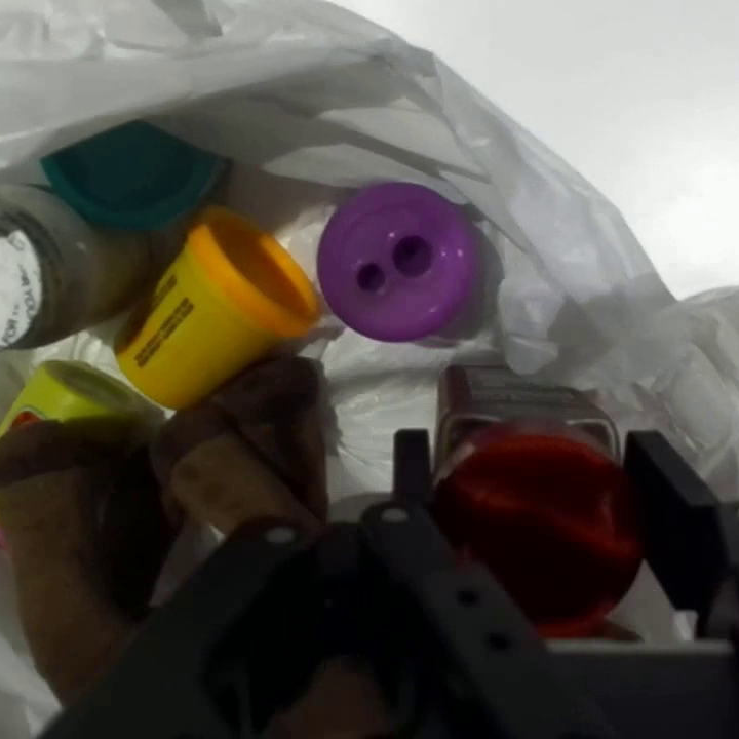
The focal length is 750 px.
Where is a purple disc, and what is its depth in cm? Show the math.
Location: (396, 230)
Endpoints: (316, 262), (481, 262)
Size in pixels = 481 − 316 = 165 px
Actual size ≈ 4.6 cm
Depth = focal length × actual size / size in pixels = 750 × 4.6 / 165 = 20.9 cm
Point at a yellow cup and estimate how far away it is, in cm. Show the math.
Location: (179, 343)
Endpoints: (167, 407), (276, 240)
Size in pixels = √((276 − 167)² + (407 − 240)²) = 199 px
Actual size ≈ 6.6 cm
Depth = focal length × actual size / size in pixels = 750 × 6.6 / 199 = 24.9 cm
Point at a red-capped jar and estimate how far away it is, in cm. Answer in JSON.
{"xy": [540, 533], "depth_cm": 15.1}
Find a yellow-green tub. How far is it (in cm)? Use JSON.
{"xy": [76, 395], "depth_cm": 24.7}
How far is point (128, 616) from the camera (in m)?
0.227
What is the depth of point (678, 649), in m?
0.097
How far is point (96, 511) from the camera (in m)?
0.226
